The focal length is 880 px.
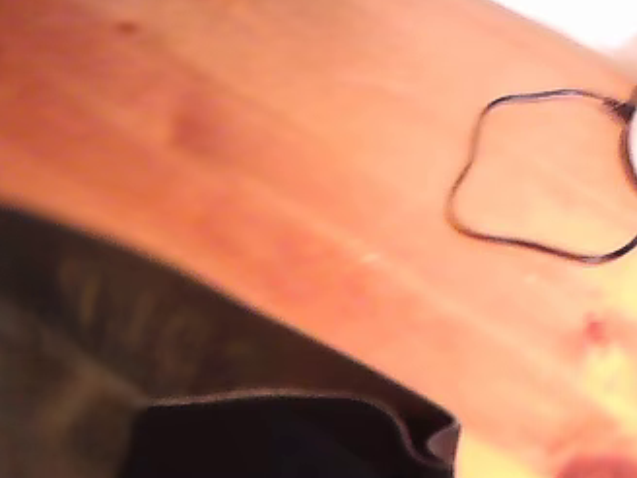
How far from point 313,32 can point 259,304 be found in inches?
7.00

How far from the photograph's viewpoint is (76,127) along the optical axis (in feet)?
1.602

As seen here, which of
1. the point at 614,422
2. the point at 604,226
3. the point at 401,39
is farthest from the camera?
the point at 401,39

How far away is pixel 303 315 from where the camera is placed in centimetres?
42.5

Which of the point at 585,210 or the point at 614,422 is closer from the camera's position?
the point at 614,422

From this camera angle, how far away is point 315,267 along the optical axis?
43.8 centimetres

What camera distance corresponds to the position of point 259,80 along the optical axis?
1.649 ft

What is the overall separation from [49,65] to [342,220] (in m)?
0.188

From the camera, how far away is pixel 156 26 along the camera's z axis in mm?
526

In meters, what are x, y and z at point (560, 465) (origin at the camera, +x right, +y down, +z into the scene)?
(0.108, 0.101, 0.380)

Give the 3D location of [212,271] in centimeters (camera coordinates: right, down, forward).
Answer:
(-5.1, 1.6, 44.0)

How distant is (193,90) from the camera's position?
0.500m

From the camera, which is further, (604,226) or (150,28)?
(150,28)

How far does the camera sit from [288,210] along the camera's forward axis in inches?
18.00

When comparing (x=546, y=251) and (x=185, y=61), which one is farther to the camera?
(x=185, y=61)

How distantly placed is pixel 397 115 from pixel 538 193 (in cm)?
8.9

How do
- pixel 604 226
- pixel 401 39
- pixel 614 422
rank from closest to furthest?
1. pixel 614 422
2. pixel 604 226
3. pixel 401 39

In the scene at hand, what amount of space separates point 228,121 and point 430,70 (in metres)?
0.117

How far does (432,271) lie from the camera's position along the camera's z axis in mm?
436

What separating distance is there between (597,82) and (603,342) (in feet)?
0.538

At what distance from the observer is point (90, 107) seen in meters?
0.495

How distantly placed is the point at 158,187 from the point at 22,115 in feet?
0.286

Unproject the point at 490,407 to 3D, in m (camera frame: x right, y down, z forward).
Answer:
(0.079, 0.077, 0.396)
